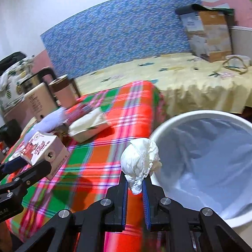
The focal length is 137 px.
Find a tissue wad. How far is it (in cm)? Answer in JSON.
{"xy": [141, 158], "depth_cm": 11.9}
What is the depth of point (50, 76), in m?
0.521
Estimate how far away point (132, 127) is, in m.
0.289
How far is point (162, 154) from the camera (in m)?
0.259
